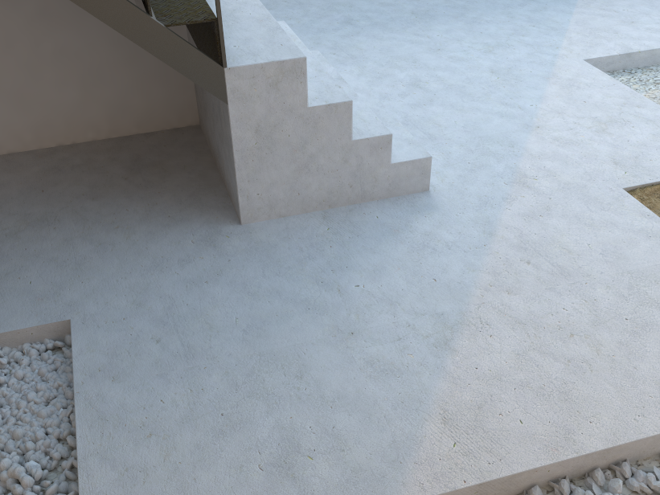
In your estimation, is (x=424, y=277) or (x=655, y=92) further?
(x=655, y=92)

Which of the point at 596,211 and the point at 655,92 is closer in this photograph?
the point at 596,211

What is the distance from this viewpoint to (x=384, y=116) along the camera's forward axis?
3.78m

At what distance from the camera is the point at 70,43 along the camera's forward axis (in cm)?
373

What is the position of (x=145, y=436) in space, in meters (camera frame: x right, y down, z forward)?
(-0.60, 0.61, 2.24)

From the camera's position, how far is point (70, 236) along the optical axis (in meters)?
3.23

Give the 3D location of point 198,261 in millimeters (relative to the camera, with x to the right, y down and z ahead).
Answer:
(-564, 61, 3048)

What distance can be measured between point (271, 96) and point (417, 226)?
2.84 feet

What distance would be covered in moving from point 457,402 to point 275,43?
5.56 ft

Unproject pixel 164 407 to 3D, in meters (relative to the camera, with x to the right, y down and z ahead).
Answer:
(-0.56, 0.54, 2.35)

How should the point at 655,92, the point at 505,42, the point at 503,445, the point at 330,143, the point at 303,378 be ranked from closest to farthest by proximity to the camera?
1. the point at 503,445
2. the point at 303,378
3. the point at 330,143
4. the point at 655,92
5. the point at 505,42

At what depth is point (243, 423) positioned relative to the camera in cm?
228

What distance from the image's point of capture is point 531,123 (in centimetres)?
410

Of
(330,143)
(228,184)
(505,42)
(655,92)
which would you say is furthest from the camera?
(505,42)

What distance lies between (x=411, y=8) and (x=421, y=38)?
70 centimetres

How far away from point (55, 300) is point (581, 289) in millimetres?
2112

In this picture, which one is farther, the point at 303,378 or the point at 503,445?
the point at 303,378

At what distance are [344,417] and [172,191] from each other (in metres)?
1.72

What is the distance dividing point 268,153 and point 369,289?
764 millimetres

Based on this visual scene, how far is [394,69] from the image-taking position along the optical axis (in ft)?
15.8

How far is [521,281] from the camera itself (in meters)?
2.90

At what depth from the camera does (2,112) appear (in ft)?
12.5

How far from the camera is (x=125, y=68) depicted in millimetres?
3888
